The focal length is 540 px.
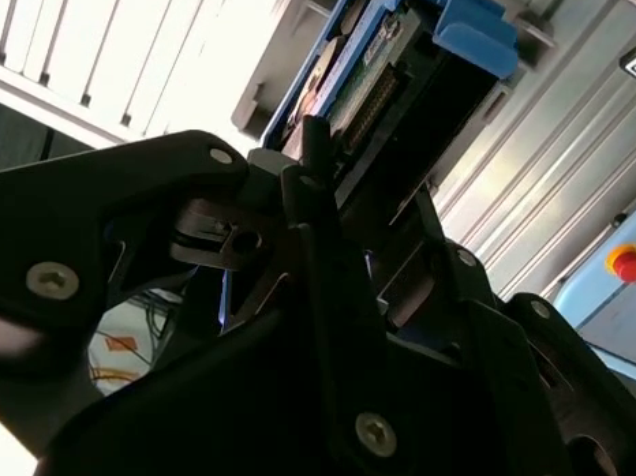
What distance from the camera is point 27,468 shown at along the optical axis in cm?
6.4

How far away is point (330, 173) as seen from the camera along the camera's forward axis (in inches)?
4.99

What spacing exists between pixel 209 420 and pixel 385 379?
0.080 feet

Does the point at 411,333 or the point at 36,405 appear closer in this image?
the point at 36,405

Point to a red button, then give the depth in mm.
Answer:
(628, 262), 509 mm

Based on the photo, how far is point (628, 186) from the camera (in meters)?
0.527

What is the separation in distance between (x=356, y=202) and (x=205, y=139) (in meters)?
0.042

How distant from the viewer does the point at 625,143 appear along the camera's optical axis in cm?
50.3

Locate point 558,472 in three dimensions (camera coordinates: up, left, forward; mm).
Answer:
(-32, -33, 75)

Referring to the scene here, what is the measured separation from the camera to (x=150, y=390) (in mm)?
67

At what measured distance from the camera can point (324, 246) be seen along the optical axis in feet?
0.314

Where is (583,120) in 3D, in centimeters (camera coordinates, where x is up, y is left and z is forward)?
(10.9, -24.6, 49.2)

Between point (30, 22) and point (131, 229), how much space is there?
1.518 ft

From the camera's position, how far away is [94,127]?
512mm

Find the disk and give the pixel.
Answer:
[362,68]

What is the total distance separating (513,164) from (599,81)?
10.3 cm

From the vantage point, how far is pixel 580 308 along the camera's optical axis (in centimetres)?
55.8

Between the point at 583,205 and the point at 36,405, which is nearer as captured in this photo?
the point at 36,405
